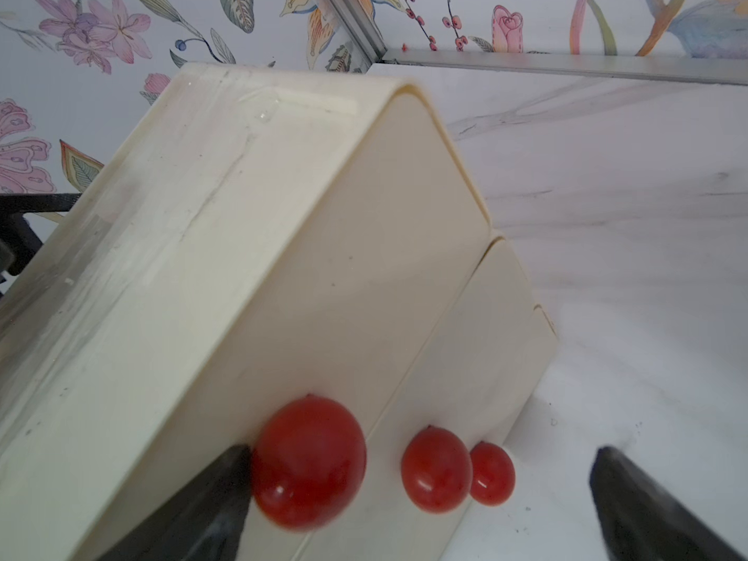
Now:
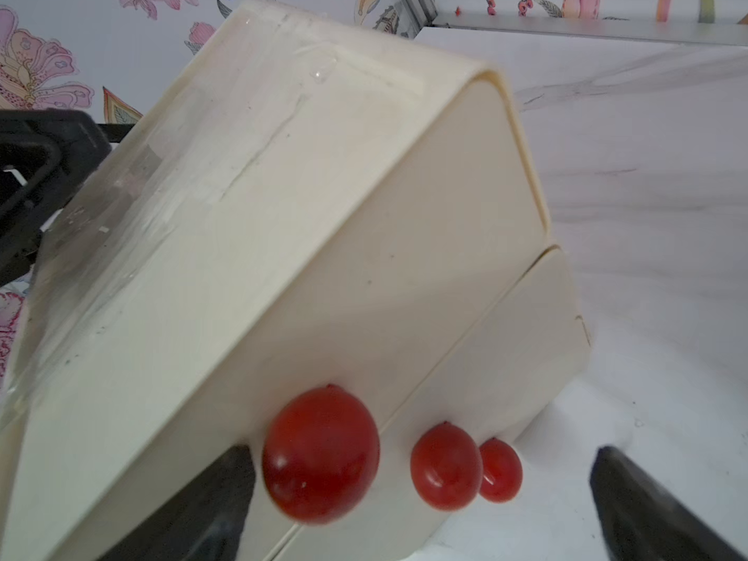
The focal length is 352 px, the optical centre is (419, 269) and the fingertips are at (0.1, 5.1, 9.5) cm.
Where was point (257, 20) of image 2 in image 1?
[199, 81]
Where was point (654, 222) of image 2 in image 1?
[569, 237]
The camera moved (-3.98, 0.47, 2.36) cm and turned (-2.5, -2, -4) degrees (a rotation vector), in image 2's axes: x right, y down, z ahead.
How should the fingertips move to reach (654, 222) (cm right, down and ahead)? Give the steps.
Same point in image 1: (569, 237)
Lens distortion: small
With the camera's turn undone = (569, 237) rotated by (2.5, 2, 4) degrees = (587, 232)
Shift in x = 587 - 654 = -67 px
Pixels from centre = 587 - 419 = 168 px
Depth = (focal length * move right - pixels from centre * move ahead) / shift = (352 * (-3.98) - 168 * 2.36) / (-67) = (-1400.96 - 396.48) / (-67) = -1797.44 / (-67) = 26.8 cm
Right of the camera ≈ 18.0 cm
Down from the camera ≈ -3.3 cm
From the fingertips = (right, down, depth) - fingertips = (18.0, -3.3, 26.8) - (0.1, 5.1, 9.5) = (17.9, -8.4, 17.3) cm
Would closing now pinch that exact spot? no
